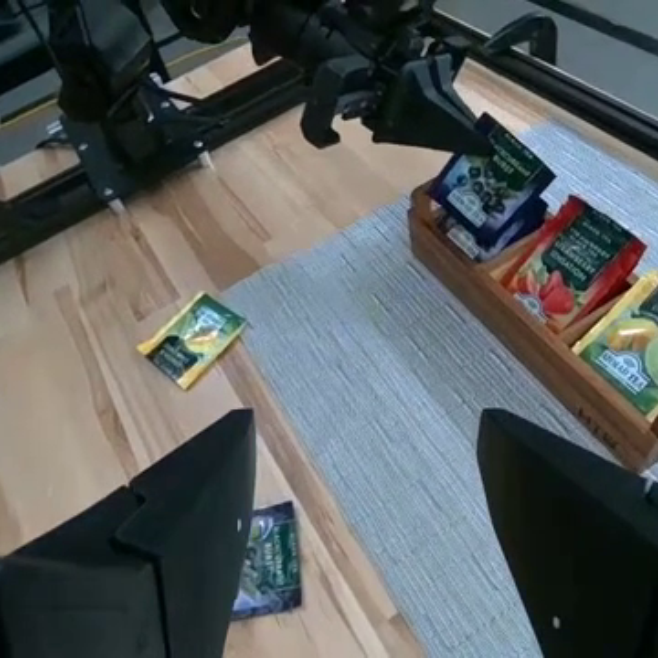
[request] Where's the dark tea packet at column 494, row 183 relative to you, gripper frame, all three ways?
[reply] Move the gripper 11.2 centimeters right, 0.5 centimeters up and 32.8 centimeters forward.
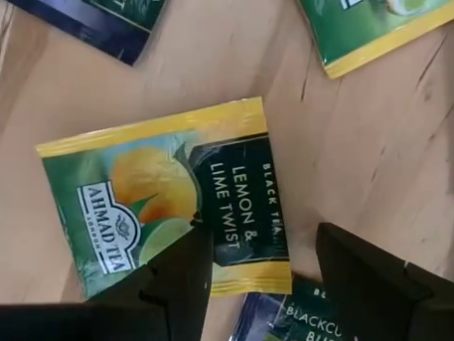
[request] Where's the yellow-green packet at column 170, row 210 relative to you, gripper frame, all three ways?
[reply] Move the gripper 3.4 centimeters left, 0.7 centimeters up and 0.4 centimeters forward.
